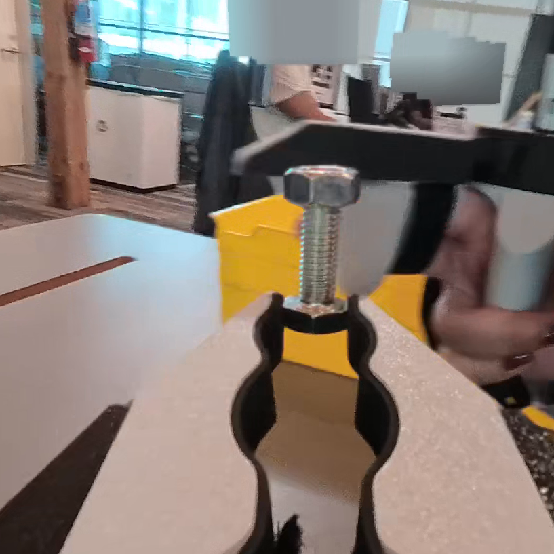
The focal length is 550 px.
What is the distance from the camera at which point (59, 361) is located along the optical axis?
380mm

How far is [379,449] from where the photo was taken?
0.096 meters

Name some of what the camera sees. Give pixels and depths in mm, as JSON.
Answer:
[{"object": "silver nut", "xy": [315, 306], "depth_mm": 139}, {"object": "silver bolt", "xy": [320, 239], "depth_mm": 135}]

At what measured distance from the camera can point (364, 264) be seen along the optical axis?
0.199 meters

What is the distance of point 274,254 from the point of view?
0.381 meters

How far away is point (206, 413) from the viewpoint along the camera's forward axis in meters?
0.091

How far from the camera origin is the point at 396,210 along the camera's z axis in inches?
7.83

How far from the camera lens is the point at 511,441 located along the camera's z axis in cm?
8.2
